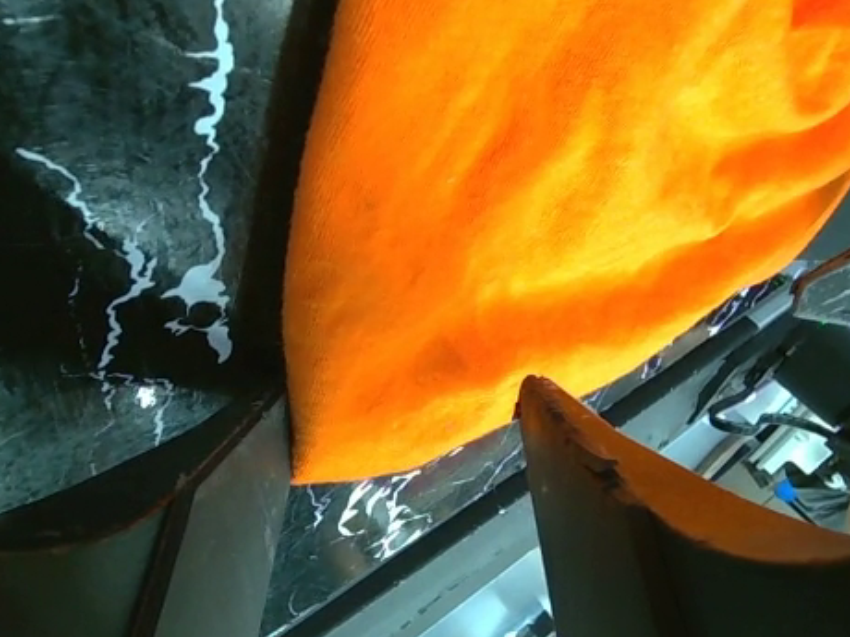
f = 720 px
What's the spacing between the jaw tips and the orange cloth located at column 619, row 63? Answer: 7.4 cm.
